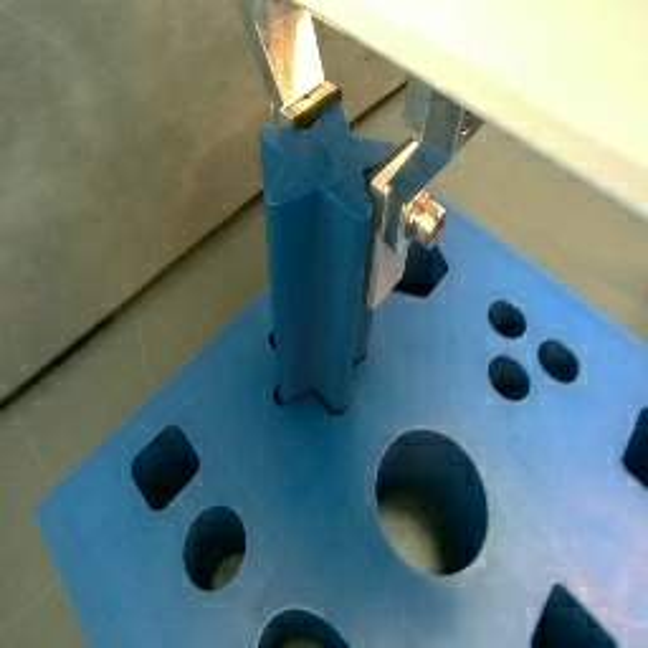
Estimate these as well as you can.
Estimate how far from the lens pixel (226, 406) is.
6.8 in
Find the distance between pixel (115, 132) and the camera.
9.8 in
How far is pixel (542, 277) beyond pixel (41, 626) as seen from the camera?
1.3 in
